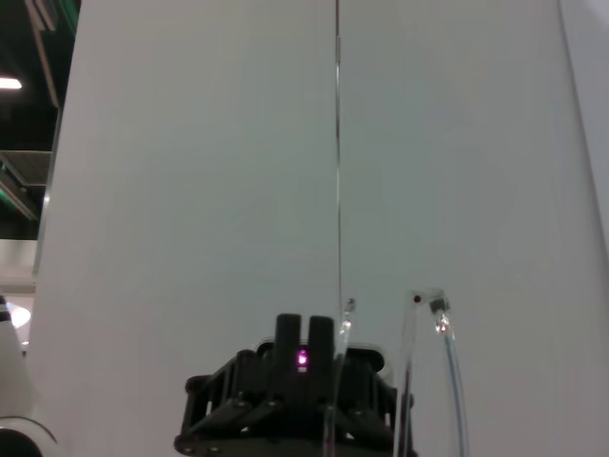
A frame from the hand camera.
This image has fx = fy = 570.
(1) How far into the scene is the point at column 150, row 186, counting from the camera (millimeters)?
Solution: around 771mm
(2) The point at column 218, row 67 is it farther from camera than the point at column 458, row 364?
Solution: yes
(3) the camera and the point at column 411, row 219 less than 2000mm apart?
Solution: yes
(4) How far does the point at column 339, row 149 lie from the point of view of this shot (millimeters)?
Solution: around 779mm
